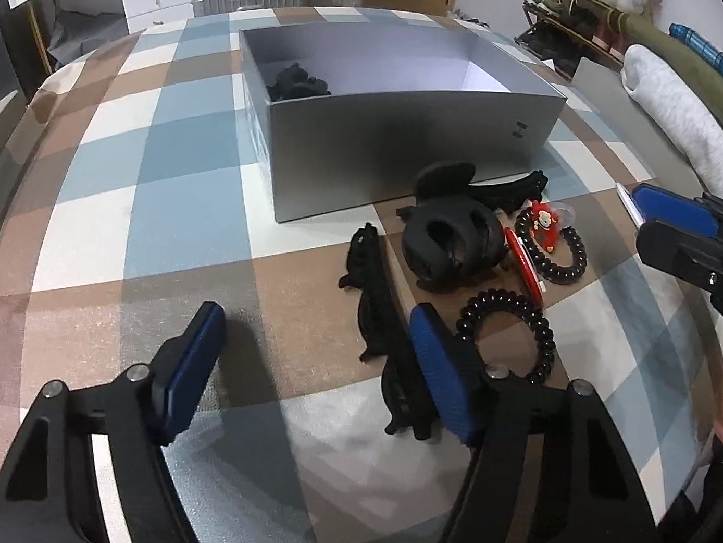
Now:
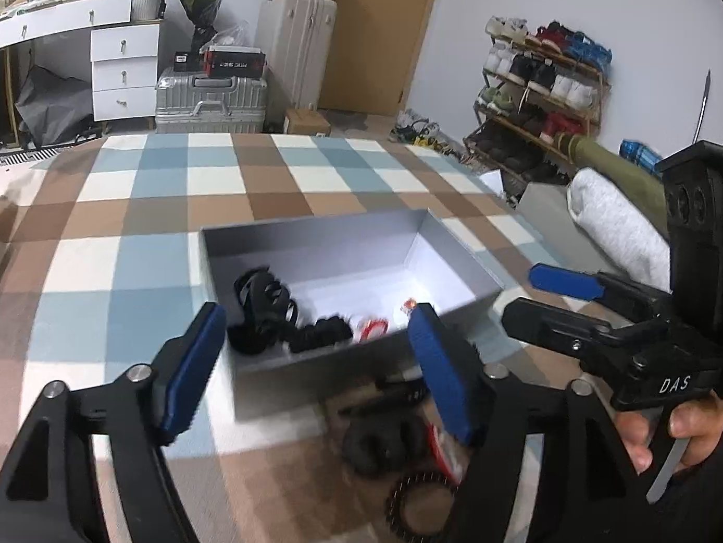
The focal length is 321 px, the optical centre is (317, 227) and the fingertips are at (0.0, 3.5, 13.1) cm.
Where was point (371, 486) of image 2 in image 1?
[438, 302]
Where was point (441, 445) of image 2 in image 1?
[524, 249]
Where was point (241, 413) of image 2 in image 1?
[281, 214]
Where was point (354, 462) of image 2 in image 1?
[417, 268]
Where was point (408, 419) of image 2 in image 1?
[482, 211]
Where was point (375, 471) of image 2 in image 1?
[442, 278]
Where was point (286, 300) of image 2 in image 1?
[322, 88]
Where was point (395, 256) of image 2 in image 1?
[450, 82]
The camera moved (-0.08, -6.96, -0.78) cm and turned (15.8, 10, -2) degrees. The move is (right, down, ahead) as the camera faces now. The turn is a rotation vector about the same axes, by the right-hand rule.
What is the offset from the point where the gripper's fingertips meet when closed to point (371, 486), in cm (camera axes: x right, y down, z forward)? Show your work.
Same point in image 1: (438, 302)
Lens distortion: too large to triangulate
Depth ≈ 13.0 cm
Right of the camera ≈ 3.0 cm
Down from the camera ≈ 14.0 cm
From the fingertips = (right, down, depth) − fingertips = (3.0, 14.0, 13.0) − (0.0, 3.5, 13.1) = (3.0, 10.5, -0.1) cm
Between the fingers? no
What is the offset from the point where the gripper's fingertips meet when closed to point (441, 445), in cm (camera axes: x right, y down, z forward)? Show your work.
Same point in image 1: (524, 249)
Lens distortion: too large to triangulate
Depth ≈ 13.3 cm
Right of the camera ≈ 6.7 cm
Down from the camera ≈ 11.6 cm
From the fingertips = (right, down, depth) − fingertips = (6.7, 11.6, 13.3) − (0.0, 3.5, 13.1) = (6.7, 8.1, 0.2) cm
Between the fingers? no
